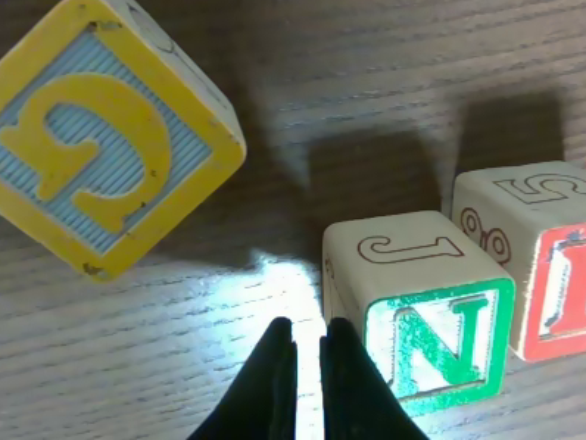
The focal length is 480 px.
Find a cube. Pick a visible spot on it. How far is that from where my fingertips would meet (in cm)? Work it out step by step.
Where the fingertips would meet: pixel (301, 345), depth ≈ 9.5 cm
Cube: pixel (90, 140), depth ≈ 6.2 cm
Forward = object depth − fingertip depth = 6.2 − 9.5 = -3.3 cm
Right of the fingertips ≈ -2.7 cm
Down from the fingertips ≈ -3.8 cm
Distance = √(forward² + right² + down²) = √((-3.3)² + (-2.7)² + (-3.8)²) = 5.7 cm
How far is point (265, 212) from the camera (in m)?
0.105
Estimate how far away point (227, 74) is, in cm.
9.3
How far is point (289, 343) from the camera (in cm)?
8.7
